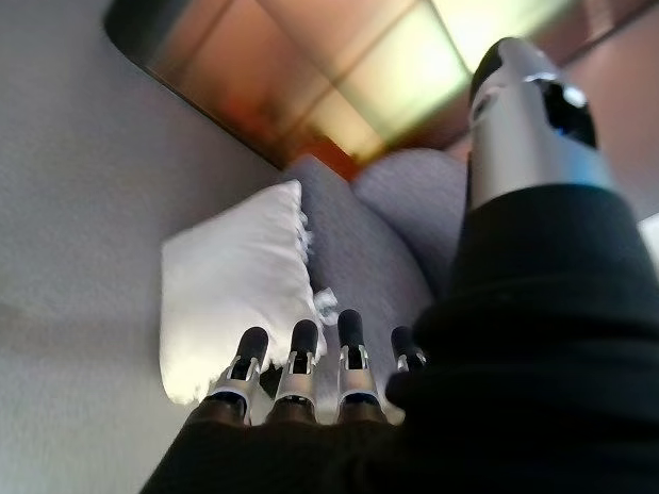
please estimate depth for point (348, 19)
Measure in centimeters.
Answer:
117.0 centimeters.
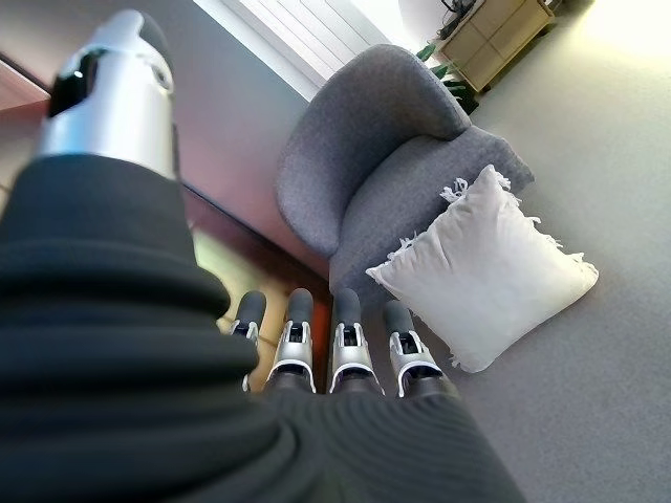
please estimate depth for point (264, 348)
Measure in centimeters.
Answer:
143.4 centimeters.
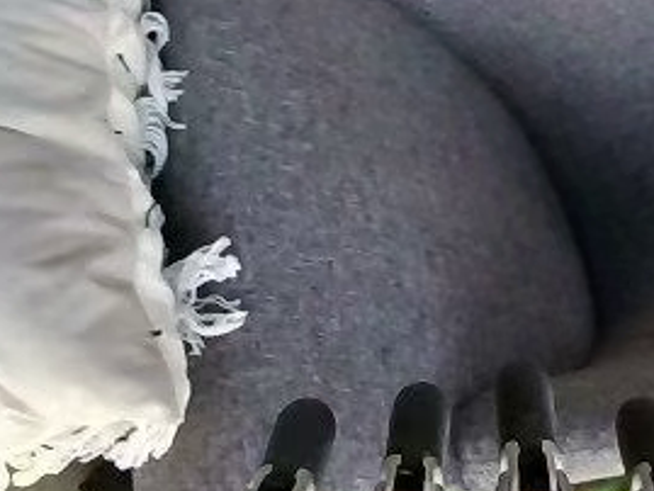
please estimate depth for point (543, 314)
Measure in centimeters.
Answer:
78.1 centimeters.
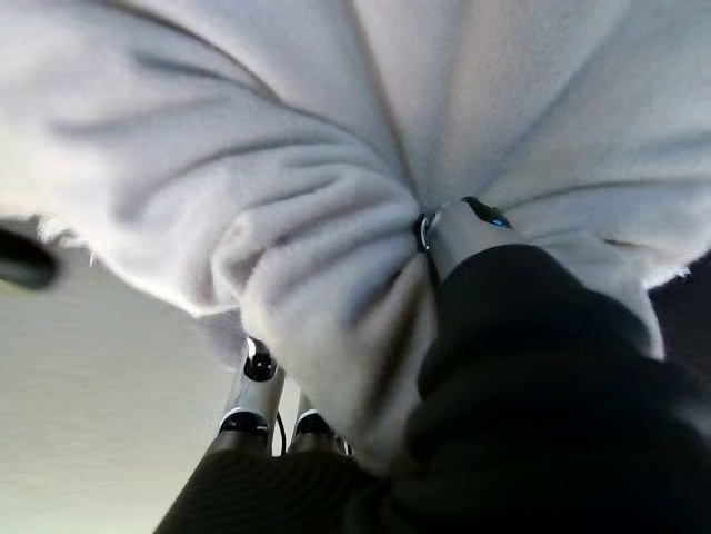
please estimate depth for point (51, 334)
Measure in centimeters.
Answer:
45.4 centimeters.
